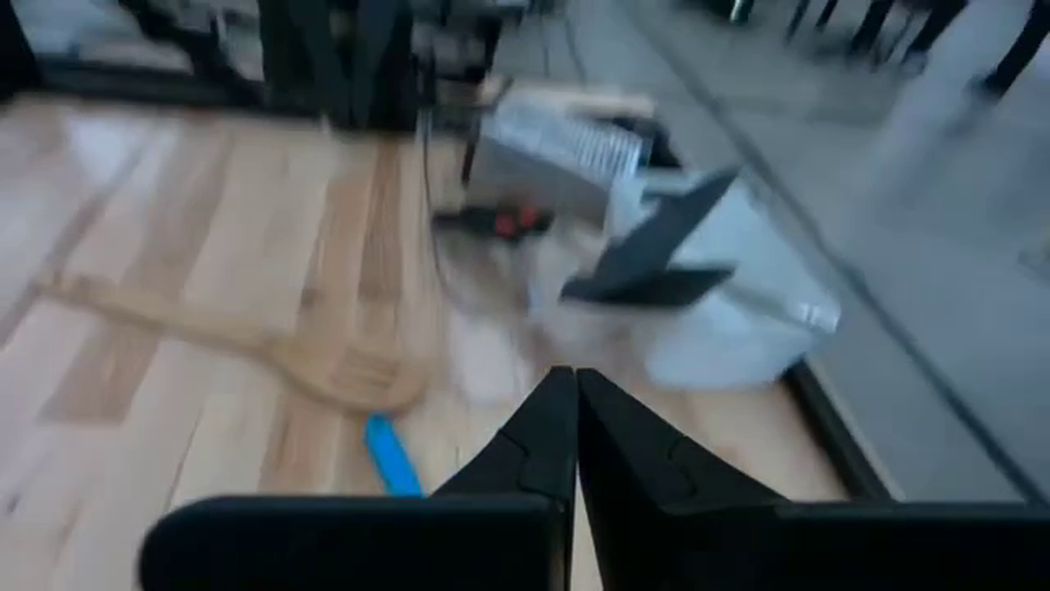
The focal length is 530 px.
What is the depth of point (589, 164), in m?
0.538
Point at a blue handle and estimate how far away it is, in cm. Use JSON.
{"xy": [381, 435], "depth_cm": 34.7}
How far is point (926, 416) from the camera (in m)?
1.718
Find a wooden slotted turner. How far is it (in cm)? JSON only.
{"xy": [363, 380], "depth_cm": 38.0}
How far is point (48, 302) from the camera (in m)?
0.384
